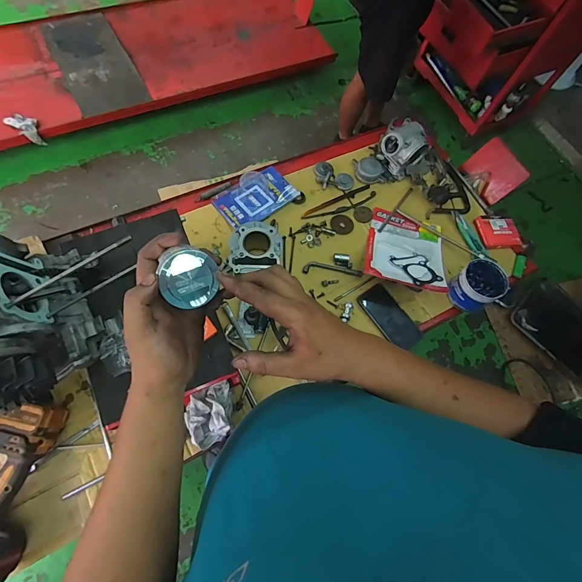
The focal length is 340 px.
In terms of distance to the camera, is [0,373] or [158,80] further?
[158,80]

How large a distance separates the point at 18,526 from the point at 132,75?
1.92m

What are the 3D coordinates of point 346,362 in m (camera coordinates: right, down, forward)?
(0.056, 0.072, 0.343)

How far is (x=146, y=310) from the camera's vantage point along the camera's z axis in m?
0.30

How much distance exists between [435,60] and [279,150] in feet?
3.45

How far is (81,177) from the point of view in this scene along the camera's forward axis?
163.2 centimetres

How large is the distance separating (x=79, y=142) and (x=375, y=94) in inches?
55.02

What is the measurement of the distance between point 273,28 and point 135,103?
90.1 centimetres

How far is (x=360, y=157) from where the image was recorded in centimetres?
98.3

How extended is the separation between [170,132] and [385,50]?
3.731 ft

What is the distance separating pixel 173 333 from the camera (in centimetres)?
32.9

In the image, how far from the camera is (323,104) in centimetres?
201.7

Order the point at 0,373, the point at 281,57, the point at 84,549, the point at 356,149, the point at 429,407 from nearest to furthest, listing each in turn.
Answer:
the point at 84,549 → the point at 429,407 → the point at 0,373 → the point at 356,149 → the point at 281,57

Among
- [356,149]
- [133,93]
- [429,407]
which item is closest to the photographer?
[429,407]

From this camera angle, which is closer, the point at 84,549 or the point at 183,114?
the point at 84,549

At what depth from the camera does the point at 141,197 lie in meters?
1.68

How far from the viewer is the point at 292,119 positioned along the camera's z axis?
78.04 inches

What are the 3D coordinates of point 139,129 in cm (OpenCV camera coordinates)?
(-77.6, -82.6, 175.0)

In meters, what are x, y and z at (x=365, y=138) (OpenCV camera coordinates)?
(0.223, -0.454, 1.020)

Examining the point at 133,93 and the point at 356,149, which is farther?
the point at 133,93

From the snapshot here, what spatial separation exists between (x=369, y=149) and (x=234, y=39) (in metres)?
1.42

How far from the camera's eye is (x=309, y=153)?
3.365ft

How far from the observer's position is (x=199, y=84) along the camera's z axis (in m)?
1.76
